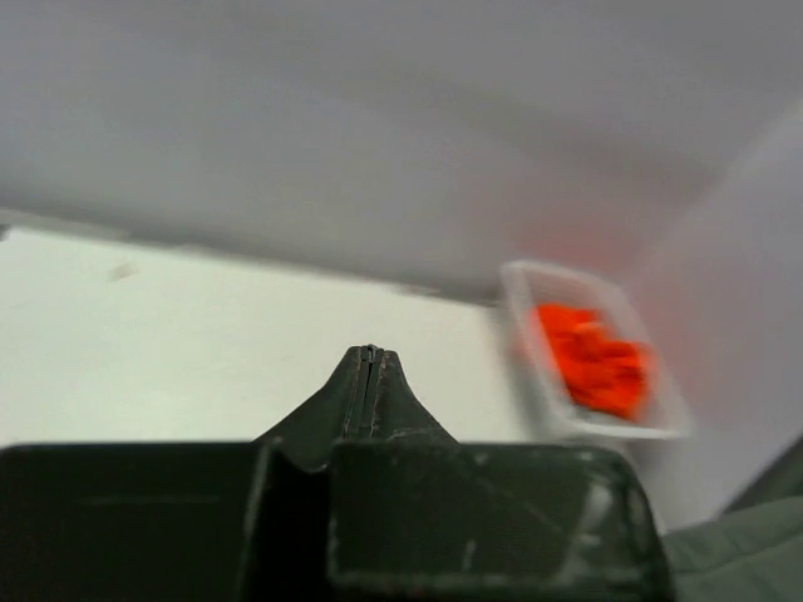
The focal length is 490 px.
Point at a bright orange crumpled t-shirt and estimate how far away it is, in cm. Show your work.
Location: (592, 359)
Edge pixels: (537, 320), (646, 404)
Span in pixels = √((646 - 537)² + (404 - 320)²) = 138 px
True span ≈ 23.5 cm
Distance = focal length · true span / span in pixels = 490 · 23.5 / 138 = 83.4 cm
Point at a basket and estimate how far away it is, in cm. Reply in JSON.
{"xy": [526, 329], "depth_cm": 82.7}
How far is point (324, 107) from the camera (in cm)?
64.3
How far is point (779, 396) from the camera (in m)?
0.694
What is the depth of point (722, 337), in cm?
78.2
